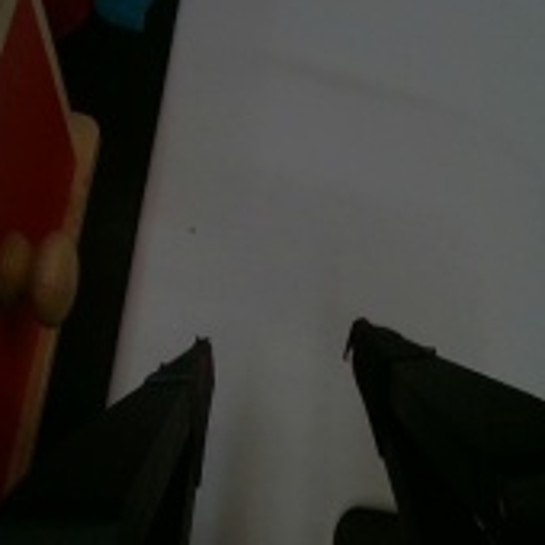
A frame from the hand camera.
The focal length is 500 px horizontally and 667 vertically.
1. Could you estimate how far the point at (43, 62) is from the camera? Use a full sentence.
Along the camera's viewing axis, the point at (43, 62) is 16.0 centimetres out.
2. Distance from camera: which is greater, the point at (184, 235) or the point at (434, 107)? Use a full sentence.
Looking at the point at (184, 235) and the point at (434, 107), the one further back is the point at (434, 107).
3. Measure the straight-line distance from the point at (485, 14) to the point at (8, 296). Use a full sentence.
The real-world distance between the point at (485, 14) and the point at (8, 296) is approximately 25.5 centimetres.
4. How far is the point at (485, 14) from me, looking through this camera? Use a full sentence.
The depth of the point at (485, 14) is 26.8 centimetres.
5. What's the range from the camera to the point at (8, 296)? Use a full sentence.
The range from the camera to the point at (8, 296) is 14.4 centimetres.
